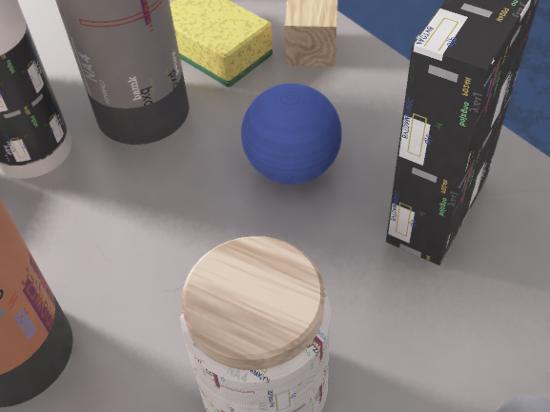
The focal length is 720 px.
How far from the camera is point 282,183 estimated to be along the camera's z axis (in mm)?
519

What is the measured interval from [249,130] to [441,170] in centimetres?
14.5

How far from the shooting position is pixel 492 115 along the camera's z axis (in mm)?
426

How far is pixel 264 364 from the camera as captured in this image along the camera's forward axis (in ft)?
1.107

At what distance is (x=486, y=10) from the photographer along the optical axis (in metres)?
0.378

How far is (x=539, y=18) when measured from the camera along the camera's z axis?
1934 millimetres

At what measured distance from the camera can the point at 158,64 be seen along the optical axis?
0.523m

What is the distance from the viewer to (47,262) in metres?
0.507

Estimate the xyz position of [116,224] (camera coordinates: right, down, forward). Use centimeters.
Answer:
(-11.5, 1.3, 52.4)

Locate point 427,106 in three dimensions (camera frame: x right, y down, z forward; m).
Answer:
(0.083, -0.055, 0.389)

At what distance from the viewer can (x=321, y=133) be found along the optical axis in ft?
1.612

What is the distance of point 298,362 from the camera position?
34.8cm

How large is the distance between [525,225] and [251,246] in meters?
0.236

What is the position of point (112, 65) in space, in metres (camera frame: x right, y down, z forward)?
(-0.114, -0.099, 0.508)
